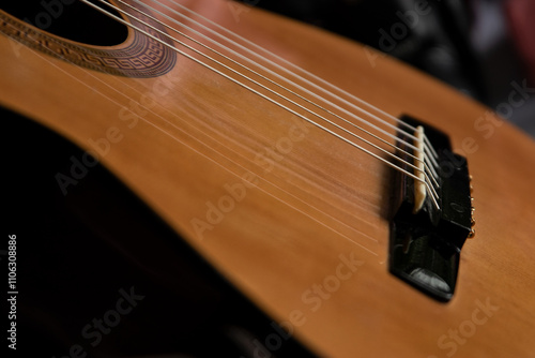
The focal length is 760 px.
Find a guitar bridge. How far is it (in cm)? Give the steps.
Location: (433, 219)
Edge pixels: (429, 294), (431, 127)
Size in the image = sqrt((431 - 429)**2 + (294 - 127)**2) = 167 px
True size ~ 15.0 cm
Depth = focal length * true size / size in the image = 760 * 15.0 / 167 = 68.3 cm
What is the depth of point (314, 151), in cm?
72.4
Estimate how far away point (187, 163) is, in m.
0.652
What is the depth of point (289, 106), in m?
0.759
